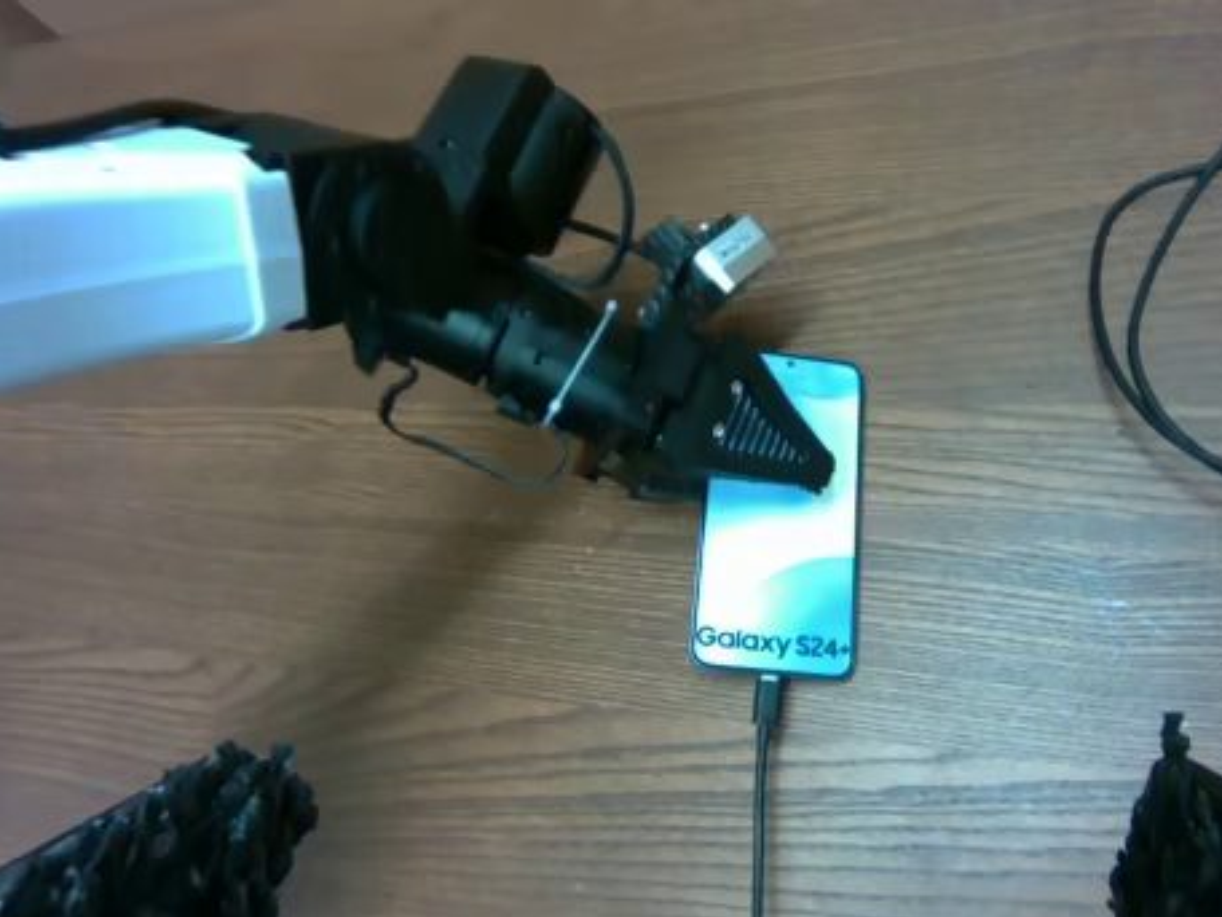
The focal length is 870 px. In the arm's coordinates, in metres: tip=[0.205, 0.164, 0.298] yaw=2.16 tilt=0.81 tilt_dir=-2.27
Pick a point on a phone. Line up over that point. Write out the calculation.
Phone: at (775, 553)
Going straight down, the gripper lands at: (919, 790)
Error right in the image ~ -0.060 m
Error up in the image ~ 0.107 m
Image right, in the arm's axes = (cos(yaw), sin(yaw)) = (cos(2.16), sin(2.16)) = (-0.556, 0.831)
Image up, in the arm's axes = (-sin(yaw), cos(yaw)) = (-0.831, -0.556)
Move = error right * image right + error up * image up = -0.060 * (-0.556, 0.831) + 0.107 * (-0.831, -0.556) = (-0.056, -0.109) m
New position = tip + move = (0.205, 0.164) + (-0.056, -0.109) = (0.149, 0.055) m
Length of the move = sqrt((-0.056)**2 + (-0.109)**2) = 0.123 m
Lined up already (within 0.02 m)? 0.123 >= 0.02, so no
